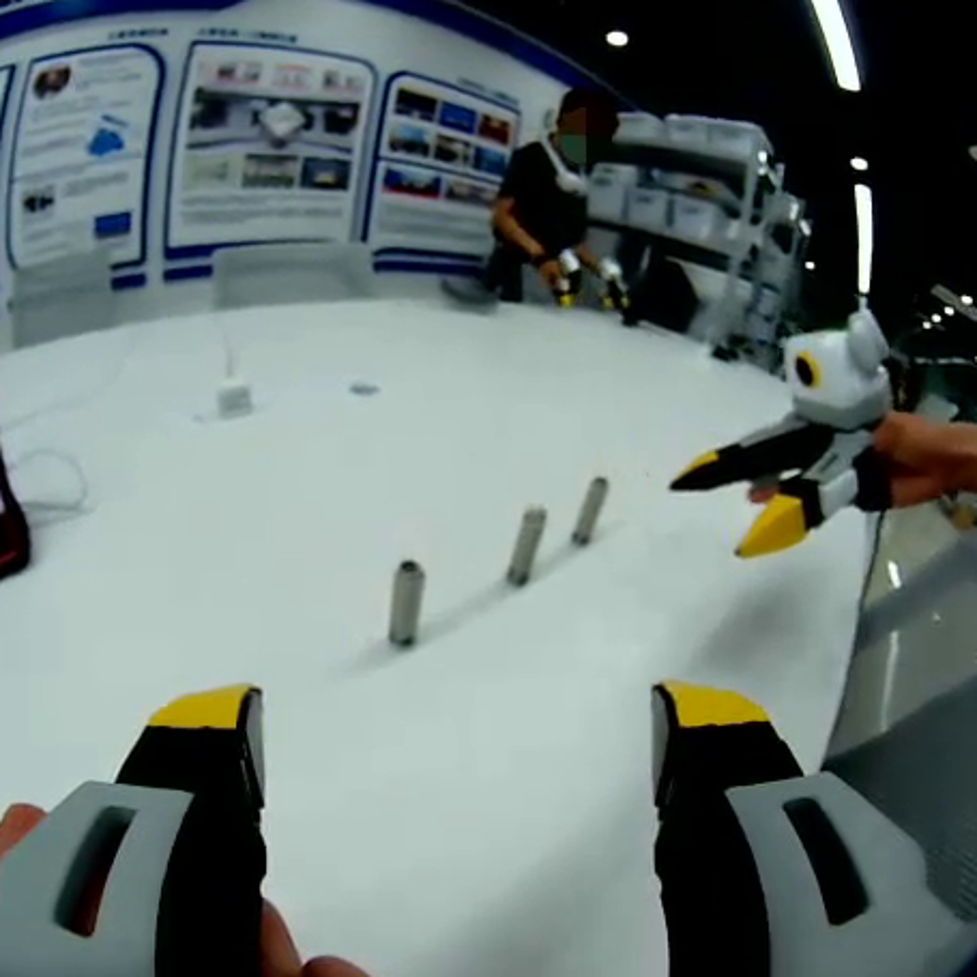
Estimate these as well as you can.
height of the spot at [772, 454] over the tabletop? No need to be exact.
approximately 12 centimetres
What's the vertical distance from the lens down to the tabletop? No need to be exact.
approximately 21 centimetres
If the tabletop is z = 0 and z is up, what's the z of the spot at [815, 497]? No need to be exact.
approximately 13 centimetres
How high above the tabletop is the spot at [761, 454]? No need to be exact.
approximately 12 centimetres
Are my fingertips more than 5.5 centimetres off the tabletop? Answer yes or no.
yes
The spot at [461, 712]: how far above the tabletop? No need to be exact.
approximately 0 centimetres
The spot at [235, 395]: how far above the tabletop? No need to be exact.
approximately 3 centimetres
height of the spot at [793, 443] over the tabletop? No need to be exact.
approximately 13 centimetres
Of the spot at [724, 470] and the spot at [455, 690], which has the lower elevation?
the spot at [455, 690]
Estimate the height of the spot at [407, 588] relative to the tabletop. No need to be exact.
approximately 5 centimetres
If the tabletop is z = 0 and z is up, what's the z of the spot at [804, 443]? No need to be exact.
approximately 14 centimetres
